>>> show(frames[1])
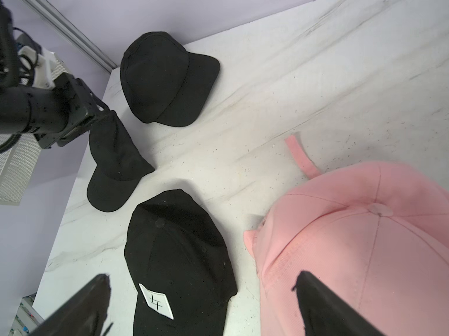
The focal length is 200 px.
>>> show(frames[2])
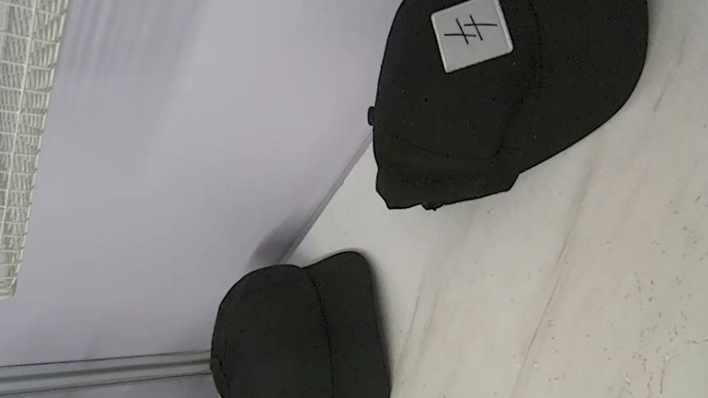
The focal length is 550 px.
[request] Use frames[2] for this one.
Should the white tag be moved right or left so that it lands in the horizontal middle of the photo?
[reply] left
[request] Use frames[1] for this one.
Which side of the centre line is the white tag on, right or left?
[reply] left
